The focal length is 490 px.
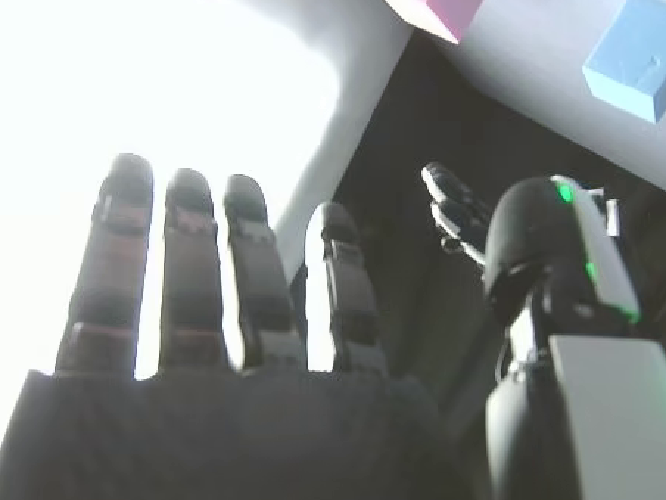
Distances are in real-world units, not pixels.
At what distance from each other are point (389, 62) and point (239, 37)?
391 mm

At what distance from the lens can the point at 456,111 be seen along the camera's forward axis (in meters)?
1.098

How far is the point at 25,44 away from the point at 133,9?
12.3cm

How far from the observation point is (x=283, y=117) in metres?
0.851

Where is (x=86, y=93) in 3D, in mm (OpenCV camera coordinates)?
(-280, -176, 597)

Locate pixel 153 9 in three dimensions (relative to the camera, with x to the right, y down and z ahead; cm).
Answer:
(-20.6, -27.5, 61.4)

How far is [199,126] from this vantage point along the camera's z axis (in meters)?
0.731

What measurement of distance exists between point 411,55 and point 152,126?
65.6 centimetres

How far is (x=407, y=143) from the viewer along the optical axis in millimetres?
1114

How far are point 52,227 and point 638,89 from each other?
0.632 meters

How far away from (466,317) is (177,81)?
2.388 feet

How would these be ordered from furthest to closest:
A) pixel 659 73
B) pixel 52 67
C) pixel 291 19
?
pixel 291 19 → pixel 52 67 → pixel 659 73

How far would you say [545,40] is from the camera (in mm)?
607

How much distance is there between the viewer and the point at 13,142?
0.560 metres

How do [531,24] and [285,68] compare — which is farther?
[285,68]

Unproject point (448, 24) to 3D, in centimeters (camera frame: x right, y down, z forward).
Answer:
(10.7, -20.6, 47.7)

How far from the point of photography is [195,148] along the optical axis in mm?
741

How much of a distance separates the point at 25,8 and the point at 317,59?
1.430 feet

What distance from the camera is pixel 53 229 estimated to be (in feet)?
2.047

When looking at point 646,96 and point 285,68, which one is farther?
point 285,68

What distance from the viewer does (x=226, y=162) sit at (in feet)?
2.617

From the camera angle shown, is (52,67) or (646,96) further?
(52,67)

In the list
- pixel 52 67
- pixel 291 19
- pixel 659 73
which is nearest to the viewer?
pixel 659 73
